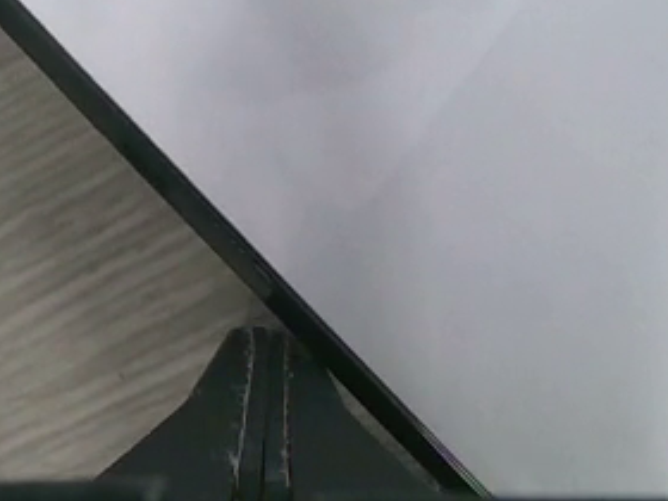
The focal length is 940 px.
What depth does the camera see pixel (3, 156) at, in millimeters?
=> ~148 mm
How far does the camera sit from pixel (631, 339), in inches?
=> ~5.9 in
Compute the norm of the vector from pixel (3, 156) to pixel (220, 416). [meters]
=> ~0.069 m
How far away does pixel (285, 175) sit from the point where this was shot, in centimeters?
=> ~14.7 cm
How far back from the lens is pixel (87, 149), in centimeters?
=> ~14.8 cm
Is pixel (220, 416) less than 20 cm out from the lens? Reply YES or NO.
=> YES
